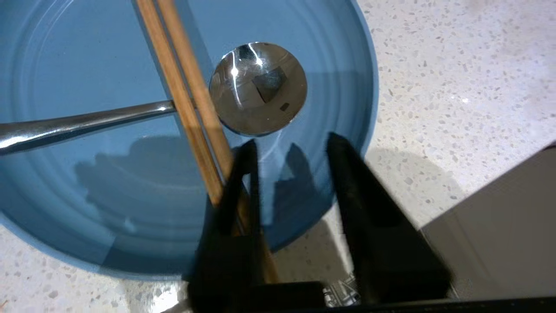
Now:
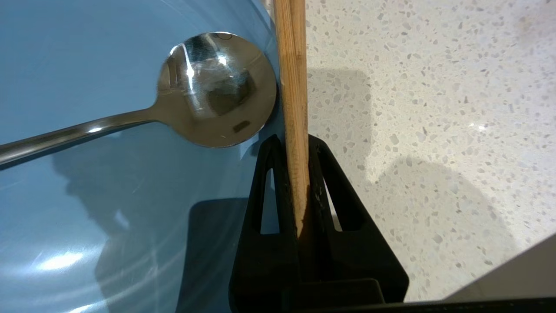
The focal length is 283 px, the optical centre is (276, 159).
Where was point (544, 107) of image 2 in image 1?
[494, 64]
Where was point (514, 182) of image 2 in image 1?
[472, 129]
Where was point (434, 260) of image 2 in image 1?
[406, 199]
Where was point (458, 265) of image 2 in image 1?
[427, 201]
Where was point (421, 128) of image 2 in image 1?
[389, 90]
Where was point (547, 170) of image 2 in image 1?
[499, 117]
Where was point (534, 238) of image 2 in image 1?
[490, 174]
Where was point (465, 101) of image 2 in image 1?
[426, 64]
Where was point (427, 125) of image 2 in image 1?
[394, 87]
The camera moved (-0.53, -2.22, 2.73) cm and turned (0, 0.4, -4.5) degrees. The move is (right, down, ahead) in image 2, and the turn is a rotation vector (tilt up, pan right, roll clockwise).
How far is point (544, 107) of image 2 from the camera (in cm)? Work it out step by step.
In image 1: (494, 64)
Lens distortion: small
Without the rotation = (494, 64) rotated by (0, -0.4, 4.5) degrees = (498, 82)
Shift in x = 498 - 544 = -46 px
Pixels from centre = 498 - 276 = 222 px
Depth = (focal length × move right - pixels from centre × move ahead) / shift = (283 × (-0.53) - 222 × 2.73) / (-46) = (-149.99 - 606.06) / (-46) = -756.05 / (-46) = 16.4 cm
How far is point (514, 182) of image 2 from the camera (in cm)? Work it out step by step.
In image 1: (472, 129)
Lens distortion: small
Without the rotation = (472, 129) rotated by (0, -0.4, 4.5) degrees = (471, 144)
Shift in x = 471 - 514 = -43 px
Pixels from centre = 471 - 276 = 195 px
Depth = (focal length × move right - pixels from centre × move ahead) / shift = (283 × (-0.53) - 195 × 2.73) / (-43) = (-149.99 - 532.35) / (-43) = -682.34 / (-43) = 15.9 cm
